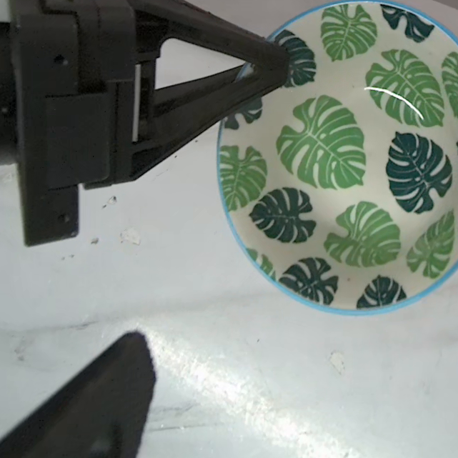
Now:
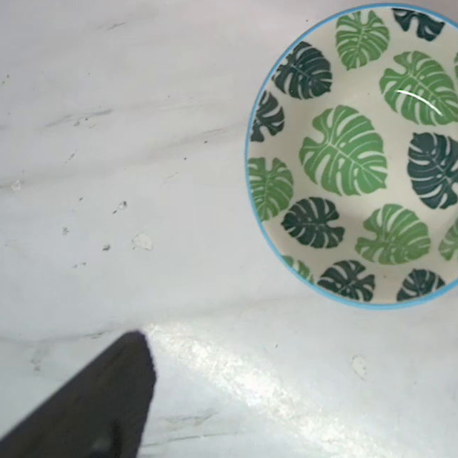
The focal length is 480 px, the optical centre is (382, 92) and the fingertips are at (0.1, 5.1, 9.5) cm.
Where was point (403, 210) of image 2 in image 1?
[377, 209]
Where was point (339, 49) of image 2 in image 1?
[324, 40]
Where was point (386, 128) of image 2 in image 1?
[368, 123]
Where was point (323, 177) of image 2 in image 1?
[299, 167]
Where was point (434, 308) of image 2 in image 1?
[411, 306]
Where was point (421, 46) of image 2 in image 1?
[409, 45]
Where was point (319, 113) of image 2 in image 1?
[300, 102]
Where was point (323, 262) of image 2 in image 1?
[288, 258]
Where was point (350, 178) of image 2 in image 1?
[327, 171]
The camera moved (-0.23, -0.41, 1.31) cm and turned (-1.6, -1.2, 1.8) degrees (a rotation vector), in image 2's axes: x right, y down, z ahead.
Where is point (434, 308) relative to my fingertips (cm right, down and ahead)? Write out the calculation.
Match in image 1: (411, 306)
Lens distortion: small
Corrected for the turn = (411, 306) rotated by (1.6, 1.2, -1.8) degrees = (427, 289)
Shift in y = 289 - 308 = -19 px
Pixels from centre = 289 - 92 = 197 px
Depth = (focal length × move down - pixels from centre × move ahead) / shift = (480 × (-0.41) - 197 × 1.31) / (-19) = (-196.8 - 258.07) / (-19) = -454.87 / (-19) = 23.9 cm
Right of the camera ≈ 2.6 cm
Down from the camera ≈ 10.1 cm
From the fingertips = (right, down, depth) - fingertips = (2.6, 10.1, 23.9) - (0.1, 5.1, 9.5) = (2.5, 5.0, 14.4) cm
Between the fingers? no
